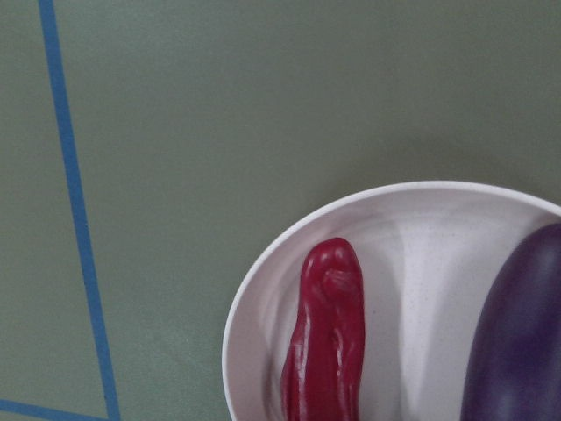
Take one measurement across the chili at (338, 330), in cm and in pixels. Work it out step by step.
True size: about 3.3 cm
Edges: (294, 327), (364, 333)
Size in the image = sqrt((364 - 294)^2 + (333 - 327)^2) = 70 px
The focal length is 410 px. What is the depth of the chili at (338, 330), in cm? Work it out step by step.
Distance from the camera = focal length * true size / size in the image = 410 * 3.3 / 70 = 19.3 cm
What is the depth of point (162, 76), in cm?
21.5
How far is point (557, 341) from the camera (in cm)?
14.9
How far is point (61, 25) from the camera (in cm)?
22.5
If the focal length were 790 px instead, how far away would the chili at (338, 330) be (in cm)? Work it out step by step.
Distance from the camera = focal length * true size / size in the image = 790 * 3.3 / 70 = 37.2 cm
